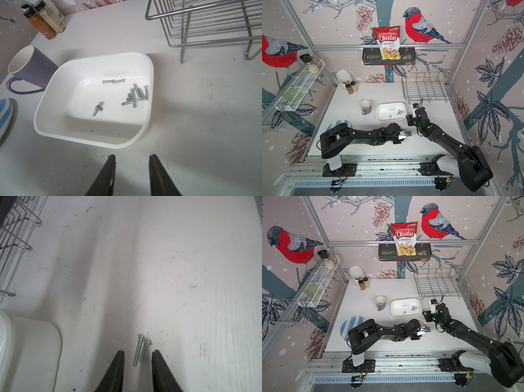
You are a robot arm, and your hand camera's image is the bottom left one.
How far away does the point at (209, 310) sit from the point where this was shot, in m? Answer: approx. 0.113 m
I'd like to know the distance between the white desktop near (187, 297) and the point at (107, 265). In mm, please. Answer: approx. 129 mm
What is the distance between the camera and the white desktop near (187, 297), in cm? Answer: approx. 12.5 cm
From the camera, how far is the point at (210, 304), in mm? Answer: approx. 114 mm
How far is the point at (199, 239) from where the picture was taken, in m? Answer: approx. 0.138 m
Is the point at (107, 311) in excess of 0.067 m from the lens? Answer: yes
